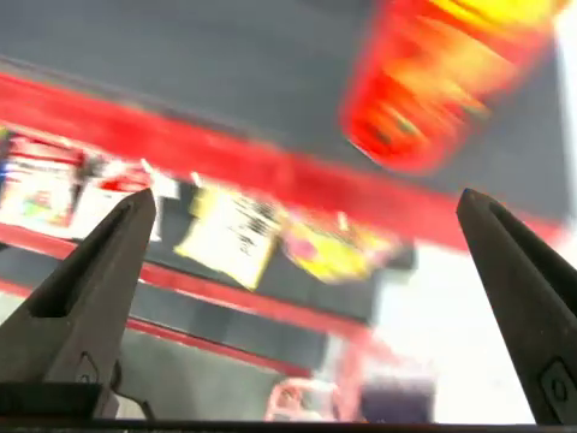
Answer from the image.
**Question:** Looking at this photo, is the shelf seen at 132,120 or the packets seen at 241,235 farther from where the picture was taken?
**Answer:** packets

**Question:** For this photo, is the spot at pixel 60,49 or the spot at pixel 296,319 closer to the camera?
**Answer:** spot at pixel 60,49

**Question:** What is the distance between the packets seen at 241,235 and the spot at pixel 387,148, measured point to point (cm)? Number only.
**Answer:** 43.0

**Question:** Is the spot at pixel 213,332 less than 60 cm away from where the picture was taken? Yes or no?
**Answer:** no

**Question:** What distance is the spot at pixel 387,148 from the camera at (cm)? Number only.
**Answer:** 23.8

**Question:** Judge whether the spot at pixel 284,255 lies more than 90 cm away from the camera. Yes or no?
**Answer:** no

**Question:** What depth would a depth sensor at the camera report for the spot at pixel 372,212 (cm)? Number only.
**Answer:** 26.8

